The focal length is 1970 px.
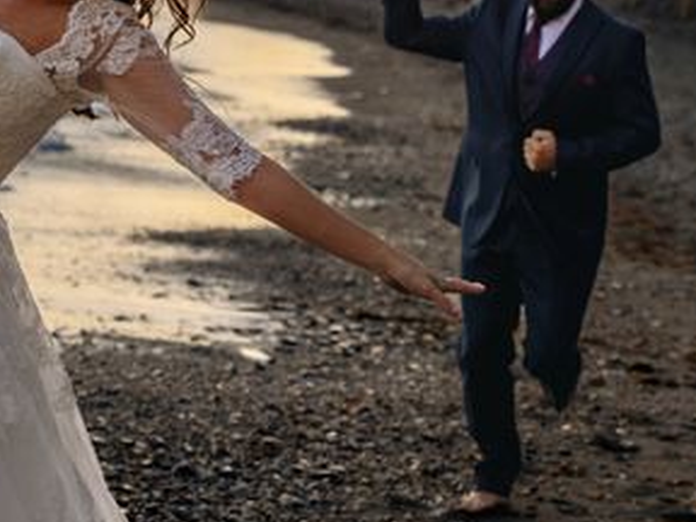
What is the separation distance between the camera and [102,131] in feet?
64.0

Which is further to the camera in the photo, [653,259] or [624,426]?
[653,259]

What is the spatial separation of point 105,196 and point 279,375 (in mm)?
6005

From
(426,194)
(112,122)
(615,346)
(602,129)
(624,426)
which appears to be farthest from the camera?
(112,122)

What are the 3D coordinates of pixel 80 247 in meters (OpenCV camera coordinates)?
(-1.68, -0.08, 12.38)

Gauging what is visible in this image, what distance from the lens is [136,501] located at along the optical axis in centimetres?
691

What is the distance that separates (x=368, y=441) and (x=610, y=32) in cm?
223

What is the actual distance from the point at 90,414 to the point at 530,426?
199 cm

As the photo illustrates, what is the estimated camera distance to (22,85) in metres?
3.49

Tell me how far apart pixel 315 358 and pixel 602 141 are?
11.0 feet

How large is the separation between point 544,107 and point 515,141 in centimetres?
17

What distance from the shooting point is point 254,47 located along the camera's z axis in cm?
3694

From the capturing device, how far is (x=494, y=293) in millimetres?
7021

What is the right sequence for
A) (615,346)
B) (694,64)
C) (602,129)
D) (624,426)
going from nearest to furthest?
(602,129) → (624,426) → (615,346) → (694,64)

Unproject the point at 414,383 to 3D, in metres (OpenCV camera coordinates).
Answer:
(0.32, 0.58, 9.44)

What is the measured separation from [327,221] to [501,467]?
3.76 m

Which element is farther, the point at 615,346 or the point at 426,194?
the point at 426,194

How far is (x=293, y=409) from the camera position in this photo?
8486 mm

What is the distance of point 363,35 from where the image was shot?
4405 centimetres

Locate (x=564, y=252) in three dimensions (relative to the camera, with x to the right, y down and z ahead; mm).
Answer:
(755, -30, 6888)

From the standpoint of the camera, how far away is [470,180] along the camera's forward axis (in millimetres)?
7024

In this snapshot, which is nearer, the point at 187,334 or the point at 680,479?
the point at 680,479

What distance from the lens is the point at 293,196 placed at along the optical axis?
360 cm
